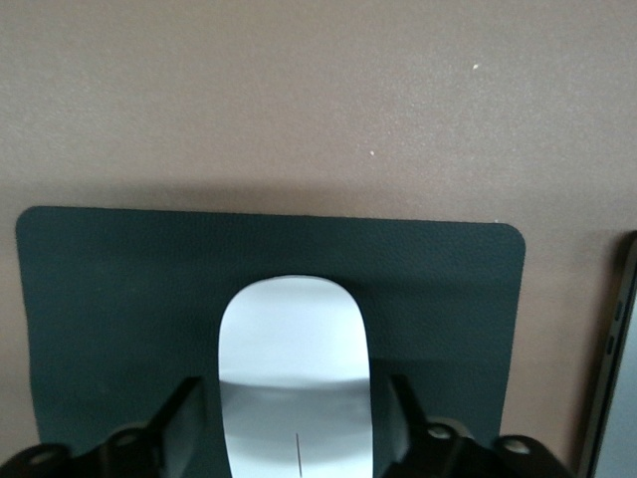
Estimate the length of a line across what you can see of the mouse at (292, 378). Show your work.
True size ≈ 5.7 cm
Edges: (220, 381), (369, 375)
Size in pixels = sqrt((369 - 220)^2 + (381 - 375)^2) = 149 px
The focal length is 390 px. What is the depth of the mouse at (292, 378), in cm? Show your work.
Distance from the camera = focal length * true size / size in pixels = 390 * 5.7 / 149 = 14.9 cm
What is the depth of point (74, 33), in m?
0.138
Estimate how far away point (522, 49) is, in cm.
13.7
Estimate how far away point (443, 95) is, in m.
0.140
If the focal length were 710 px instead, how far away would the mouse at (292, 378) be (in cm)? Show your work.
Distance from the camera = focal length * true size / size in pixels = 710 * 5.7 / 149 = 27.2 cm
